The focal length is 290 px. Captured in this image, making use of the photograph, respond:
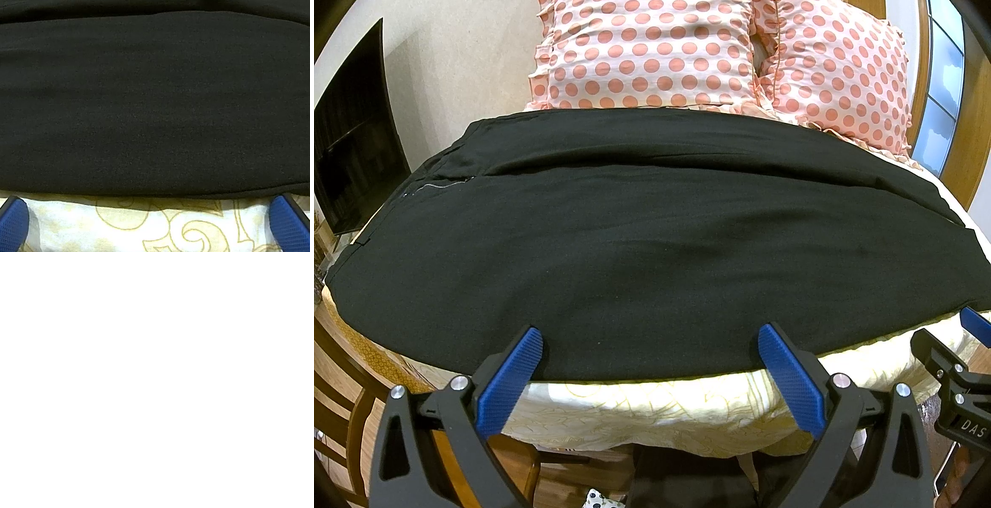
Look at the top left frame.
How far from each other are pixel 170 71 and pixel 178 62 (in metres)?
0.011

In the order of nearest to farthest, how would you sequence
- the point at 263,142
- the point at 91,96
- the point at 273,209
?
the point at 273,209 < the point at 263,142 < the point at 91,96

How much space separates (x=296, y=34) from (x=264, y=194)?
0.151m

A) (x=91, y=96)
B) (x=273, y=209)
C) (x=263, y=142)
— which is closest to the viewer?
(x=273, y=209)

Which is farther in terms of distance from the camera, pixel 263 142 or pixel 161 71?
pixel 161 71

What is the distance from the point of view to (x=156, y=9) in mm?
233

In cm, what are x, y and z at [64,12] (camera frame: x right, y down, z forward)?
(-7.9, -9.9, 23.1)

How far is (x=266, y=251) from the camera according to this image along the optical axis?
0.323ft

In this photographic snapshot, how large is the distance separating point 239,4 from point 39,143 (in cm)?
19.8

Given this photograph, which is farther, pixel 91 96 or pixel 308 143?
pixel 91 96

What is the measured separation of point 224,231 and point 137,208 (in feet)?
0.115

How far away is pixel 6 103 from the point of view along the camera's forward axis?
0.490 feet

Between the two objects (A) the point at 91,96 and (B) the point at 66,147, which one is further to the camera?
(A) the point at 91,96

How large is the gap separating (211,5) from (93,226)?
0.657 ft

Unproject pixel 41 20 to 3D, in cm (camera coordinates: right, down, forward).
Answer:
(-9.8, -9.1, 22.6)

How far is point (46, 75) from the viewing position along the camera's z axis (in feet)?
0.545

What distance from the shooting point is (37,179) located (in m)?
0.113

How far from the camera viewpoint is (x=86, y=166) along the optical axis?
0.384 feet

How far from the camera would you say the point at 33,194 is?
11.4cm

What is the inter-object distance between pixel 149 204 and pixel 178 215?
1.2 centimetres

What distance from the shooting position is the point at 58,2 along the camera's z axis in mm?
230

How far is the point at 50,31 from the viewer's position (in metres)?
0.208

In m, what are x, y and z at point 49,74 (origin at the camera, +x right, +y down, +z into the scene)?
(-0.065, -0.031, 0.167)
